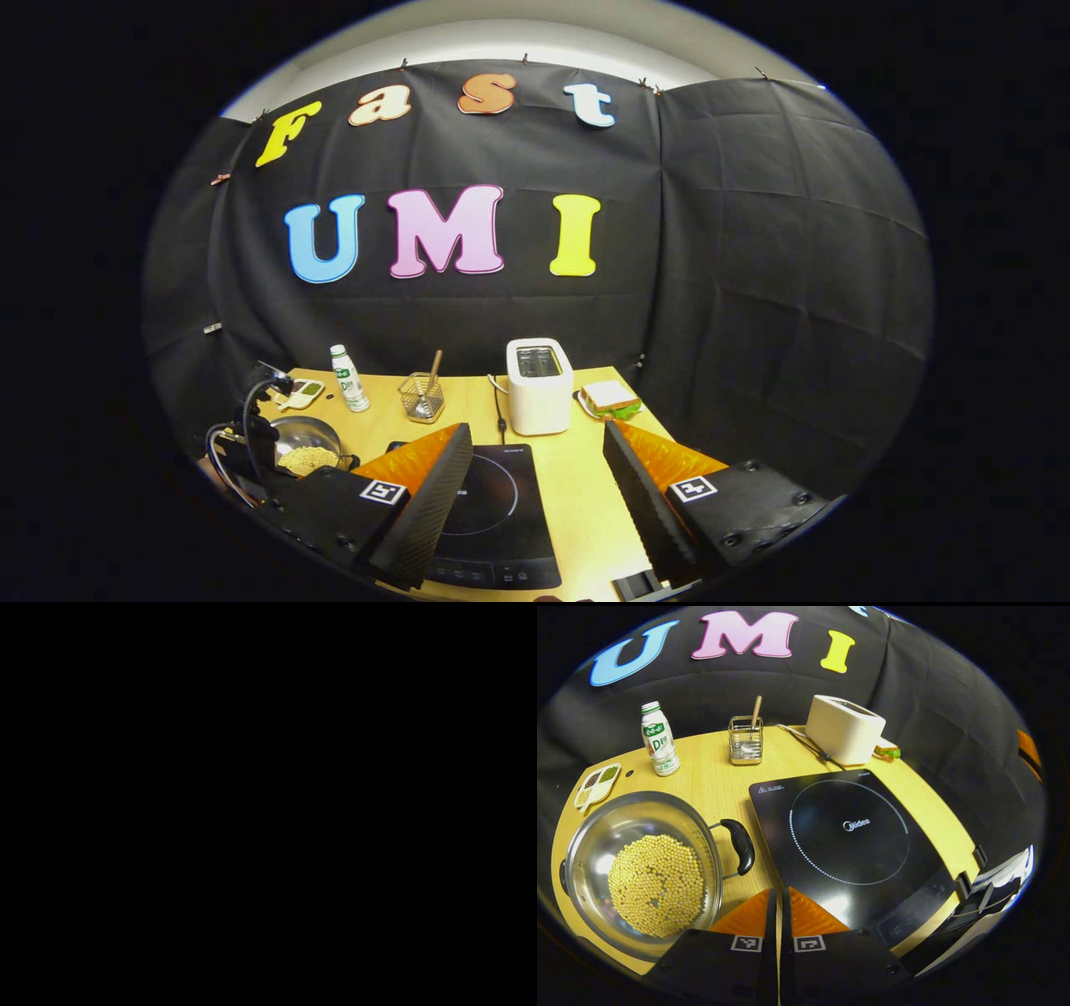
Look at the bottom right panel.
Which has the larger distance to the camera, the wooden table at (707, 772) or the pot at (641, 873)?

The wooden table

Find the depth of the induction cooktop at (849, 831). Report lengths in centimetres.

24.6 centimetres

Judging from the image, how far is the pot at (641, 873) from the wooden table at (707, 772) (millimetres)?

283 millimetres

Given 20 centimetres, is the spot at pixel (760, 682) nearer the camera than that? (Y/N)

N

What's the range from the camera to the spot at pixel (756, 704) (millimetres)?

367 millimetres

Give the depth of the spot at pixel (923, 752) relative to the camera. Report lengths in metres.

0.887 metres

